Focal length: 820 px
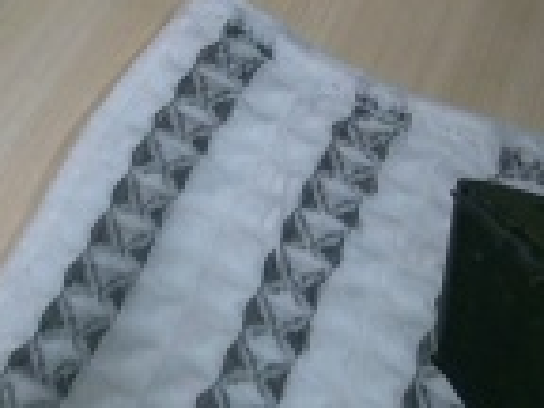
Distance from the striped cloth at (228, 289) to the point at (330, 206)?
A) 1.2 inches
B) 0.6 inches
A) 1.2 inches
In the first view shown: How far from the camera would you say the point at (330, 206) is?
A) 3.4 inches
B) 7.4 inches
B) 7.4 inches
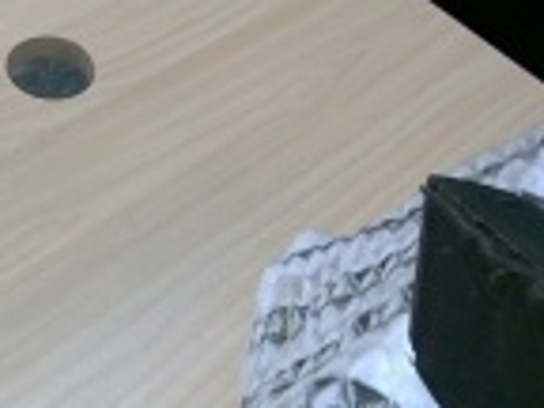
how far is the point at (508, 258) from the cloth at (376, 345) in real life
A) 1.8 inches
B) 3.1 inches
B) 3.1 inches
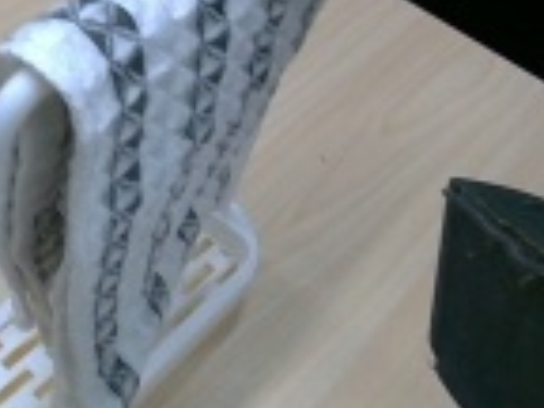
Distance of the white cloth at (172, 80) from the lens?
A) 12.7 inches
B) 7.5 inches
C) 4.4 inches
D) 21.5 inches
B) 7.5 inches
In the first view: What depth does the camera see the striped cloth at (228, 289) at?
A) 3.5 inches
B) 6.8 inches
B) 6.8 inches
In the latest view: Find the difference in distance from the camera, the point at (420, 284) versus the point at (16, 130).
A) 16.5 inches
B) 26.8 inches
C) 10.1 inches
C) 10.1 inches
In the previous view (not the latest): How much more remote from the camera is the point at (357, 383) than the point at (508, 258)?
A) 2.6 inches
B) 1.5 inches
A) 2.6 inches
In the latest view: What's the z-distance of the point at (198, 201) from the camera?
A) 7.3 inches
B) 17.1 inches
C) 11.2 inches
C) 11.2 inches
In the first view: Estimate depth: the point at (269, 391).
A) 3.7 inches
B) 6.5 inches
B) 6.5 inches
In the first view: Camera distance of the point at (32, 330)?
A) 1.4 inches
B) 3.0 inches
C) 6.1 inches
C) 6.1 inches
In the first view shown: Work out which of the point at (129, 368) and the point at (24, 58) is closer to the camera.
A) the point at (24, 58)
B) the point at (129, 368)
B) the point at (129, 368)
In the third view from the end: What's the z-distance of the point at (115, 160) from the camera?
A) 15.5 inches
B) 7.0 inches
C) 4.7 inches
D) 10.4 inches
B) 7.0 inches
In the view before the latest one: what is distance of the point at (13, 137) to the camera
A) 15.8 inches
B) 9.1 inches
A) 15.8 inches
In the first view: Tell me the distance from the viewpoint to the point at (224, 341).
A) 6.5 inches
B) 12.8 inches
A) 6.5 inches
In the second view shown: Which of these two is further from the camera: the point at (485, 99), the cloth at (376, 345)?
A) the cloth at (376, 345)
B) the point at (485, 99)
B) the point at (485, 99)
